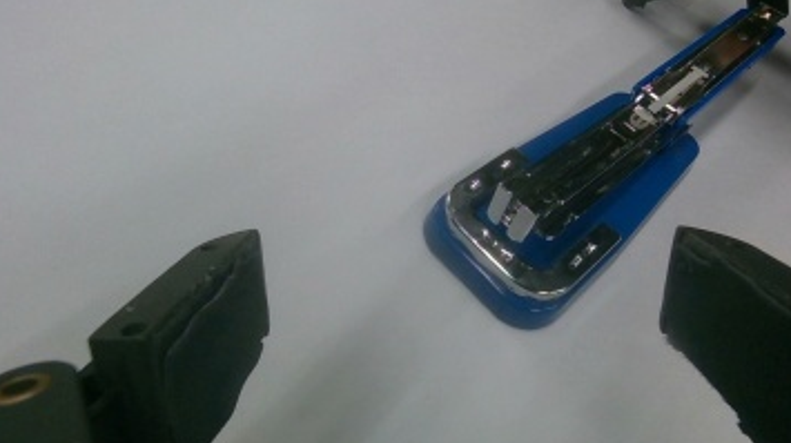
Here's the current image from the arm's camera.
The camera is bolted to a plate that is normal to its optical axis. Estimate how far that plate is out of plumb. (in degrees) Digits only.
55
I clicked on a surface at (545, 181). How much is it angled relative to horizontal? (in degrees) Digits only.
16
